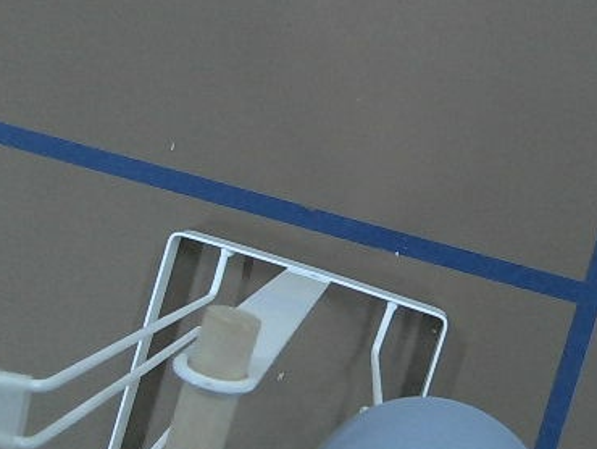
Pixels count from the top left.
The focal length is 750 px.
**Question:** Give me the depth of the spot at pixel 273,217. Tell me briefly.
**Answer:** 0.350 m from the camera.

**Question:** The spot at pixel 454,46 is how far from the camera? Tell me briefly.
**Answer:** Its depth is about 0.331 m.

**Question:** camera to the spot at pixel 431,306 distance pls
Tell me briefly.
**Answer:** 0.340 m or so.

**Question:** Can you tell how far the spot at pixel 94,364 is from the camera? Tell me briefly.
**Answer:** Looks like 0.365 m.

**Question:** Can you measure the spot at pixel 454,46 to the spot at pixel 338,147? Tell me briefly.
**Answer:** roughly 0.069 m

**Question:** I want to know how far the spot at pixel 312,409 is from the camera. Tell me briefly.
**Answer:** Its depth is about 0.352 m.

**Question:** how far away is the spot at pixel 338,147 from the camera in this shot
Tell me briefly.
**Answer:** Estimated at 0.342 m.

